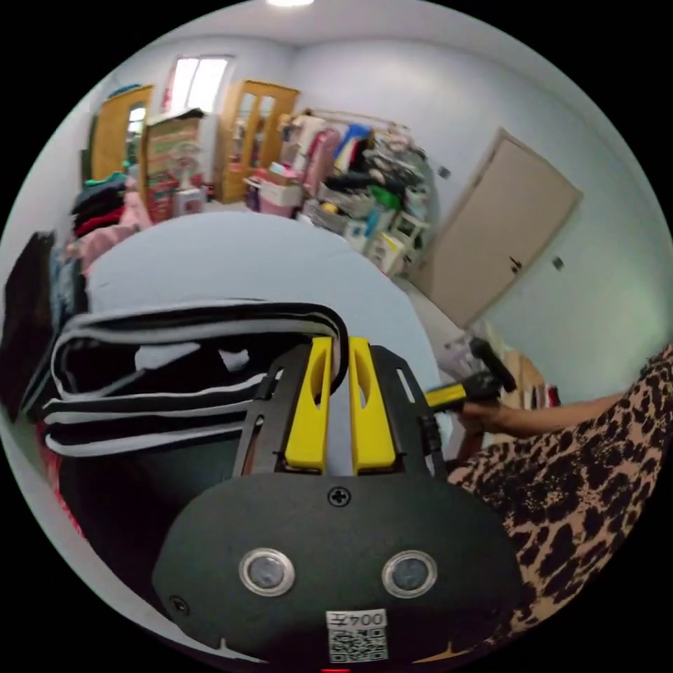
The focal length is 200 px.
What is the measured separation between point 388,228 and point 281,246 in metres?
1.859

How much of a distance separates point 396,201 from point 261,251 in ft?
5.906

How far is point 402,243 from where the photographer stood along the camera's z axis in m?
2.070

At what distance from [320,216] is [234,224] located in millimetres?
1193

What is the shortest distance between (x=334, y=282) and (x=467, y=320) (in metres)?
2.652

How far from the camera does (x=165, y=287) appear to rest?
0.455 metres

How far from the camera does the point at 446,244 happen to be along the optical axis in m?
2.154

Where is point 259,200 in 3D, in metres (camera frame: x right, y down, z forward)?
(-1.252, -2.206, 2.460)

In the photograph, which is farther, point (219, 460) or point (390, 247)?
point (390, 247)

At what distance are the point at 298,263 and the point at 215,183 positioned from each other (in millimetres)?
3535

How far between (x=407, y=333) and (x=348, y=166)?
2082 mm

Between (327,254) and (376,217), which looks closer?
(327,254)

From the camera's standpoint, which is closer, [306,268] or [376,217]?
[306,268]

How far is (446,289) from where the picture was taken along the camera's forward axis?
8.189 ft

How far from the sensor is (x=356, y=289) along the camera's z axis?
722mm

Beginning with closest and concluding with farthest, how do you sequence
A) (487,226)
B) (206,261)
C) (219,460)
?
(219,460) < (206,261) < (487,226)

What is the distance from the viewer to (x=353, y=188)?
151.0 cm

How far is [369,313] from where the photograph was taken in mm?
676

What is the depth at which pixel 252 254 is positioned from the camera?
64.4cm

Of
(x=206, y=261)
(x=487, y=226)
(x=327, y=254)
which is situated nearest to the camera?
(x=206, y=261)

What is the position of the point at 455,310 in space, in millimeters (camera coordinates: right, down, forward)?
(1690, -473, 2598)

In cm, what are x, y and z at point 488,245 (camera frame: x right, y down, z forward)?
(180.6, -118.8, 182.0)

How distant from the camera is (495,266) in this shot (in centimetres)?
191.0
